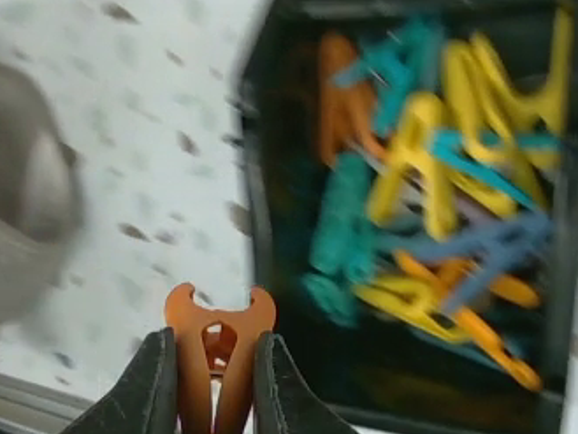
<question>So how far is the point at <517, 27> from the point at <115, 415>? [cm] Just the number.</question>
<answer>24.5</answer>
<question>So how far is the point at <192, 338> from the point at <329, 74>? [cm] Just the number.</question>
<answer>19.2</answer>
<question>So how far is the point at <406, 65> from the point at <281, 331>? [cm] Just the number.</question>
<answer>12.0</answer>
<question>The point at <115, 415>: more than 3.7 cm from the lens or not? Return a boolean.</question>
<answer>true</answer>
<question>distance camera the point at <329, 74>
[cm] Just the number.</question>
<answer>30.2</answer>
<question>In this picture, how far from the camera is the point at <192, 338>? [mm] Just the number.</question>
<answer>134</answer>
